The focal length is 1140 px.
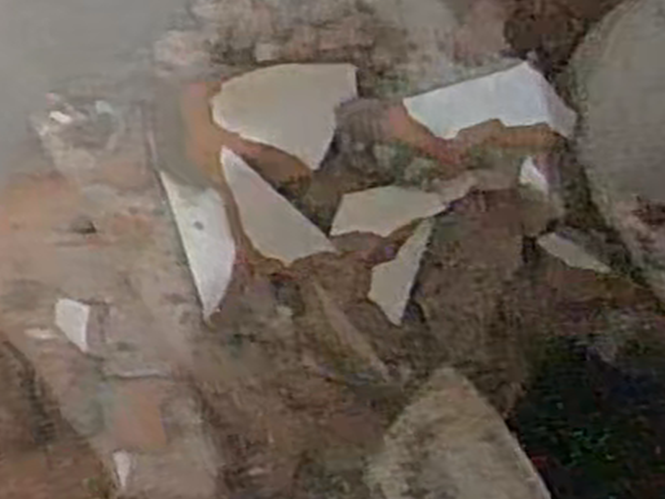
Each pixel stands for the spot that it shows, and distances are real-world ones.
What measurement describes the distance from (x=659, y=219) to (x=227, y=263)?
266 millimetres

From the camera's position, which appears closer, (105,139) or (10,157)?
(105,139)

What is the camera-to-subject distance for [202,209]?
0.696 m

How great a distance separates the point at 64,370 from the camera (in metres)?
0.798

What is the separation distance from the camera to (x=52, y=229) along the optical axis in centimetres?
80.5

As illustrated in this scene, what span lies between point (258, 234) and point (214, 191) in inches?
1.45

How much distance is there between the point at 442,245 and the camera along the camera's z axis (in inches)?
28.23

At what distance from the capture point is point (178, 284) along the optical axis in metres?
0.712

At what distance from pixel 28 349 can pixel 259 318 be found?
19.3cm

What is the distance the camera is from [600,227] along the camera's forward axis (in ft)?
2.375

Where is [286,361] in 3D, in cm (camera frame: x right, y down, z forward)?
(-2.9, 7.0, 71.3)

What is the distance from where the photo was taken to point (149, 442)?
0.780 metres

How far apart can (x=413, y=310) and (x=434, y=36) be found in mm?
175

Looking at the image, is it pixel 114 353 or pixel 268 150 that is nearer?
pixel 268 150

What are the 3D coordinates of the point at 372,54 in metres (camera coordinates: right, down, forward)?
(0.026, -0.125, 0.738)

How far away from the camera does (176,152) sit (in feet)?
2.293

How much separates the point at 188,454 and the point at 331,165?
22.4cm

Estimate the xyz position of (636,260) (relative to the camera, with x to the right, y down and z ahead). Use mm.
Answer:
(194, 7, 719)

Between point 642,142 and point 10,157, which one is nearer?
point 642,142

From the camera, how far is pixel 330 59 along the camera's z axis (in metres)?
0.743

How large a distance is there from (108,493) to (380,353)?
0.729 ft
